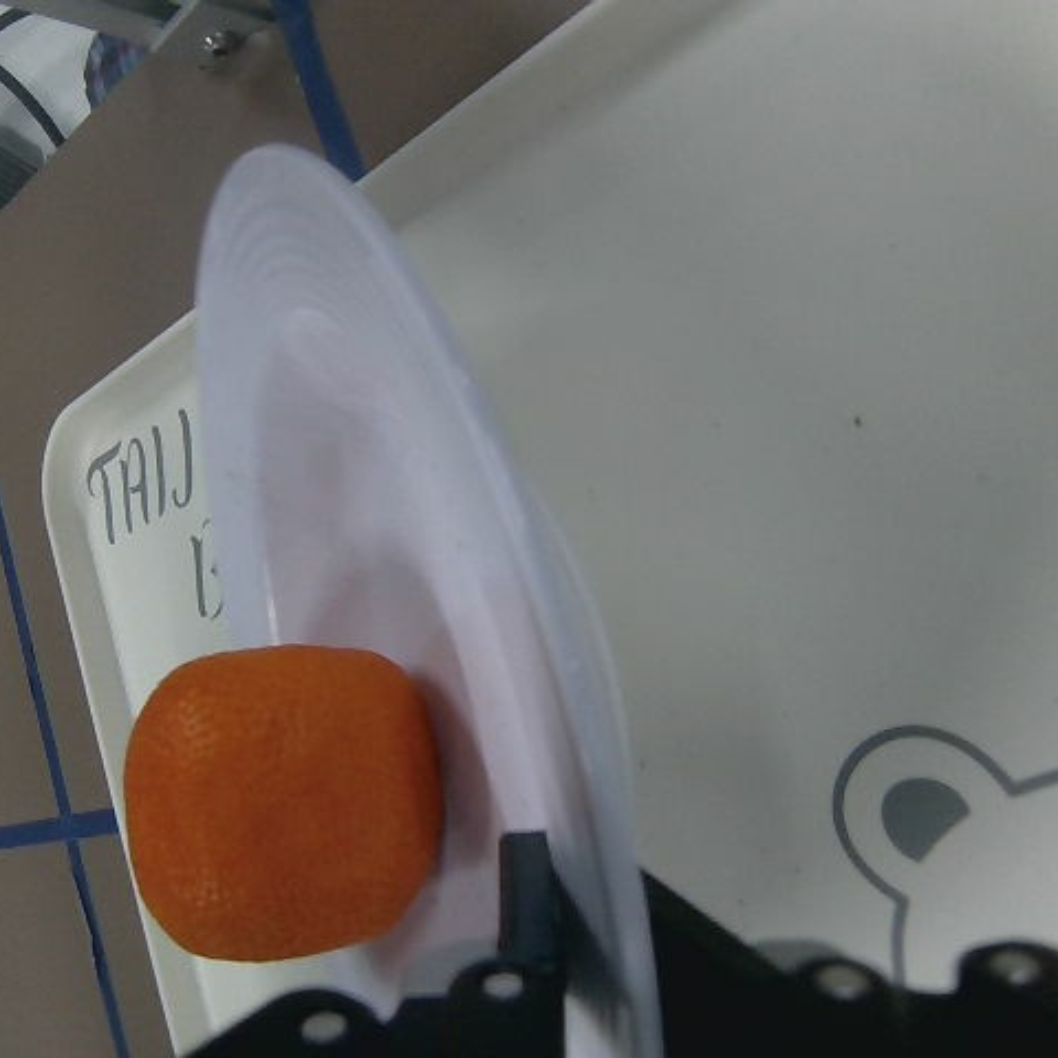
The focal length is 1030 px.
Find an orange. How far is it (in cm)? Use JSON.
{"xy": [283, 783], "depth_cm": 19.1}
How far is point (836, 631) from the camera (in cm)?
19.7
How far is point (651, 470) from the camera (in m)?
0.219
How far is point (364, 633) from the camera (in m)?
0.241
